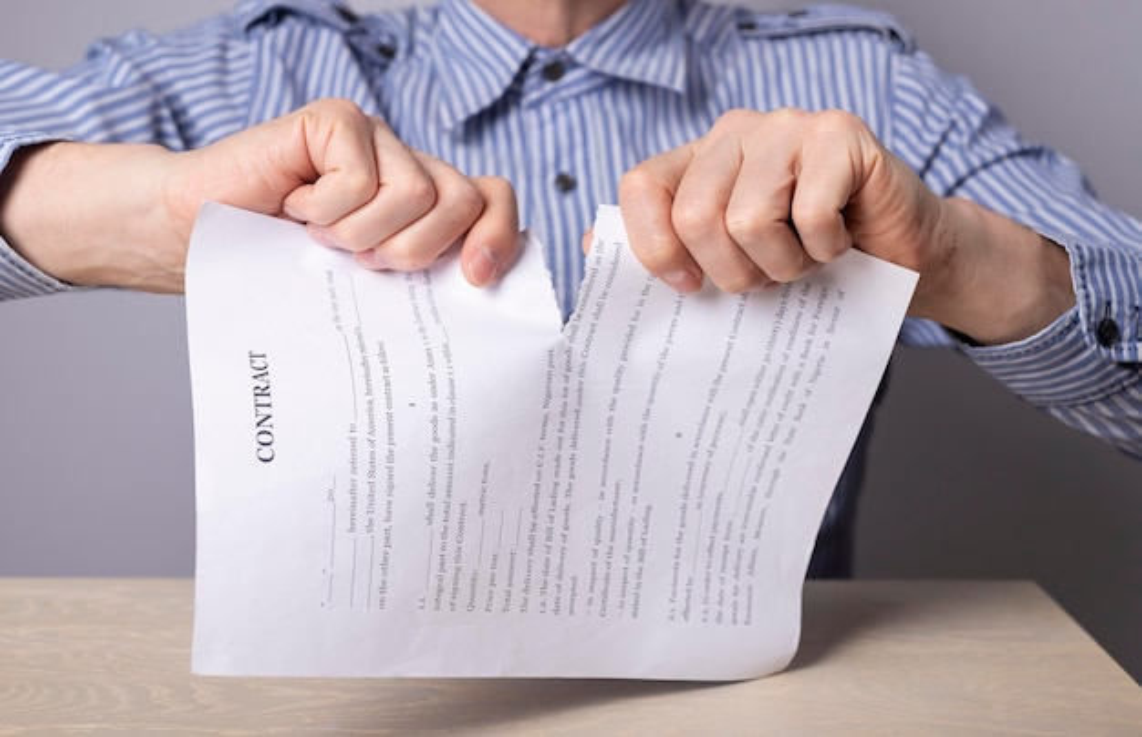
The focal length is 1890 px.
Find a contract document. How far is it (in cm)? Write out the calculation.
Pixel: (515, 462)
Edge pixels: (197, 467), (849, 451)
Span in pixels = √((849 − 197)² + (467 − 451)²) = 652 px
Actual span ≈ 27.5 cm
Depth = focal length × actual span ÷ span in pixels = 1890 × 27.5 ÷ 652 = 79.7 cm
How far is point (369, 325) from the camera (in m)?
0.78
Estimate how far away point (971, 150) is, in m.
1.20
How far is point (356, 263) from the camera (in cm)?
79.1
